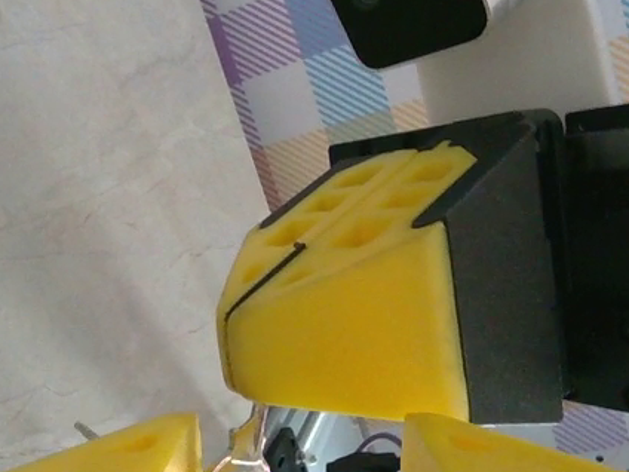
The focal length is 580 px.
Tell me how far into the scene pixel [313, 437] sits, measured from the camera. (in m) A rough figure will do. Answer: 0.68 meters
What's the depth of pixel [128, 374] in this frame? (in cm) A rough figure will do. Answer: 43 centimeters
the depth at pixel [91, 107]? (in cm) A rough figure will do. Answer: 45 centimeters
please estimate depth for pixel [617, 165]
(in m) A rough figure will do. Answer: 0.13 meters
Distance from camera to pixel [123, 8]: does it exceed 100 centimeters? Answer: nope
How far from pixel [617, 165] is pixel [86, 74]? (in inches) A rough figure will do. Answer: 17 inches
